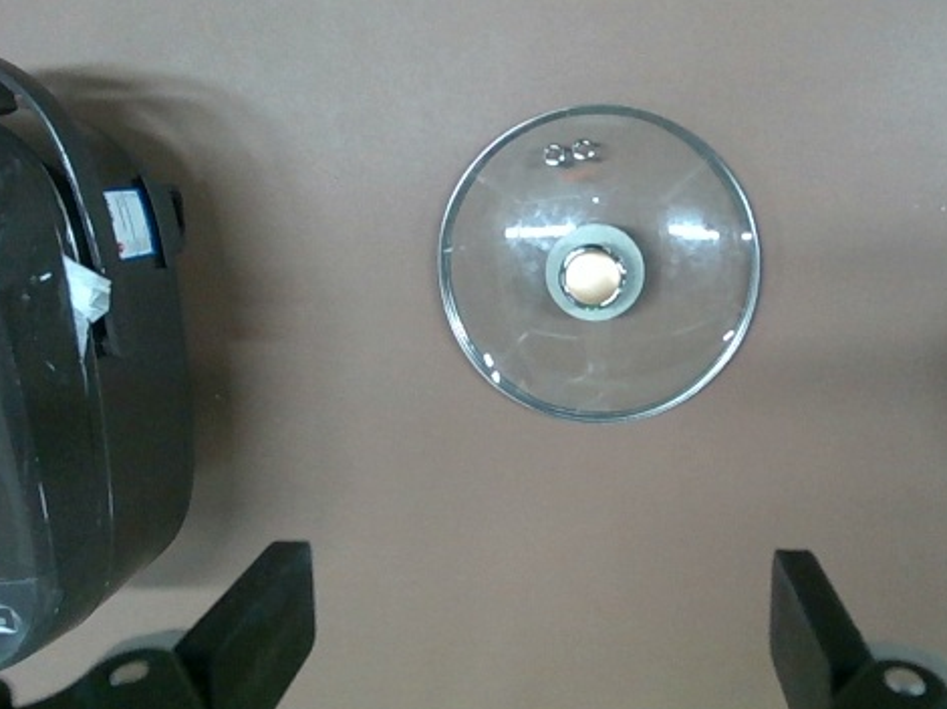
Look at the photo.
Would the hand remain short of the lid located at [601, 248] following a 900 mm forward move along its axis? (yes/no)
no

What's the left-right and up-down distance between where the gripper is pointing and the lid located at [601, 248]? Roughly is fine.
16 mm to the right and 62 mm up should do it.

